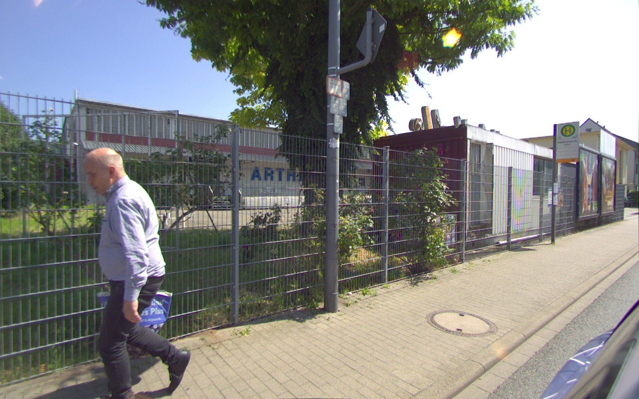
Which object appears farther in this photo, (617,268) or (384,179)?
(617,268)

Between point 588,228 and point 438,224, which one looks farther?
point 588,228

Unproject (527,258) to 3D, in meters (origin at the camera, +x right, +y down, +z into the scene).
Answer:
(4.69, 1.33, 7.31)

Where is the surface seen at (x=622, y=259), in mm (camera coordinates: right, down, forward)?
(6872, 1380, 7396)

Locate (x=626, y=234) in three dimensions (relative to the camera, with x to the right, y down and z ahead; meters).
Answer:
(11.51, 1.37, 12.21)

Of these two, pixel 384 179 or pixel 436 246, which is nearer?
pixel 384 179

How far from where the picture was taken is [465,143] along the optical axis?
799 cm

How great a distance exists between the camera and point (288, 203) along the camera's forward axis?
404 cm

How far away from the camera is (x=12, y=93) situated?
7.70 ft

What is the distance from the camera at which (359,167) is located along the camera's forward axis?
309 inches

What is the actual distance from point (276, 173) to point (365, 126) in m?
4.49

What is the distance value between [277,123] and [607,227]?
591 inches

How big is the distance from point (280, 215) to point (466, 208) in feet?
13.6

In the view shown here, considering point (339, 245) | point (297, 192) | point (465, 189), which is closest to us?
point (297, 192)

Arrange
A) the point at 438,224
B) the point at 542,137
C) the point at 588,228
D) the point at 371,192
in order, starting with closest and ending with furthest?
1. the point at 371,192
2. the point at 438,224
3. the point at 588,228
4. the point at 542,137

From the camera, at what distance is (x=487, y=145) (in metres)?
8.94

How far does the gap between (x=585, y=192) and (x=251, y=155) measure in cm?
2631

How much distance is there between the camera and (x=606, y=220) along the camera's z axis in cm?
1560

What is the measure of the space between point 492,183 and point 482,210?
2.36 ft

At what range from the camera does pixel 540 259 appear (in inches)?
283

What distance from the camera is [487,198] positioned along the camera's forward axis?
29.2 ft

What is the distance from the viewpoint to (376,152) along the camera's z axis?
357 inches

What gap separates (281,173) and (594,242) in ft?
35.1
